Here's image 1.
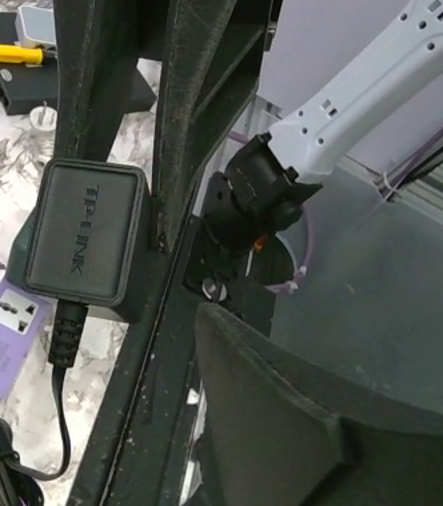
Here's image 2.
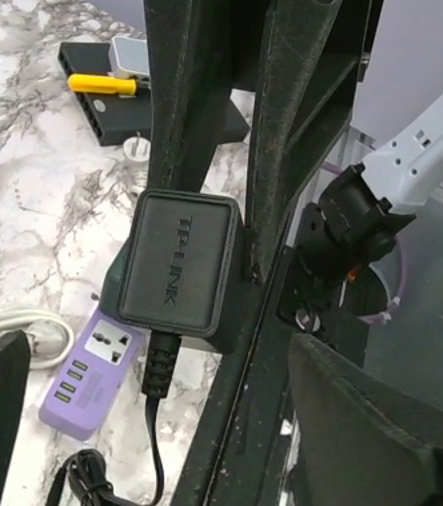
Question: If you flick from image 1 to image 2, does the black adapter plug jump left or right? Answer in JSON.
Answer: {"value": "right"}

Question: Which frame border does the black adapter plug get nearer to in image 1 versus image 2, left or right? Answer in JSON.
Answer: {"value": "left"}

